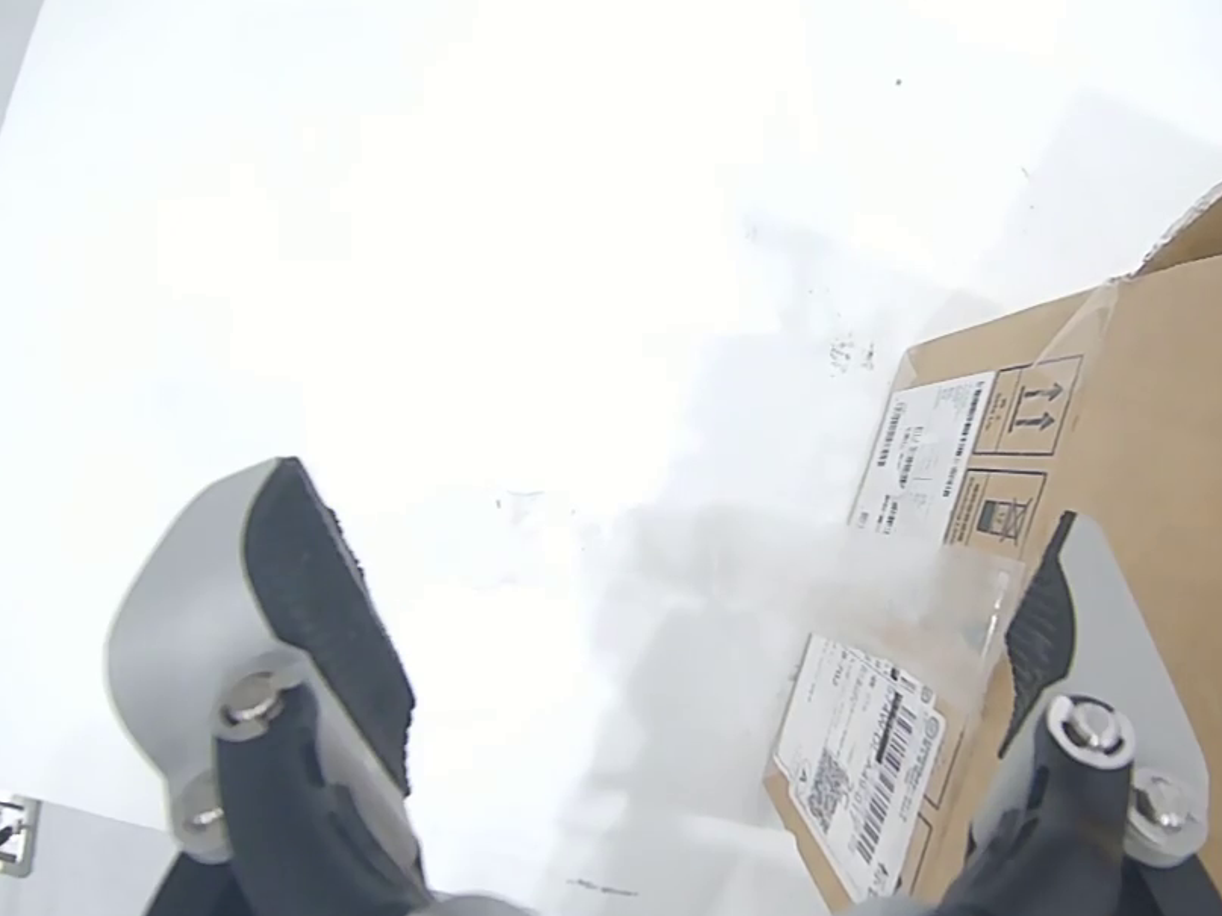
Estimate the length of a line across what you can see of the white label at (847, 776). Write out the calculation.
Actual size ≈ 7.5 cm
Opposite edges: (825, 850), (883, 662)
Size in pixels = √((883 - 825)² + (850 - 662)²) = 197 px
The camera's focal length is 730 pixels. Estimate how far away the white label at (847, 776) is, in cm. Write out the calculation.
Depth = focal length × actual size / size in pixels = 730 × 7.5 / 197 = 27.8 cm
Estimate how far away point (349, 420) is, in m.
0.334
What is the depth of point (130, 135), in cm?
31.1
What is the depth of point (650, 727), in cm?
36.3
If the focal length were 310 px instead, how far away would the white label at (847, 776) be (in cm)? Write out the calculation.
Depth = focal length × actual size / size in pixels = 310 × 7.5 / 197 = 11.8 cm
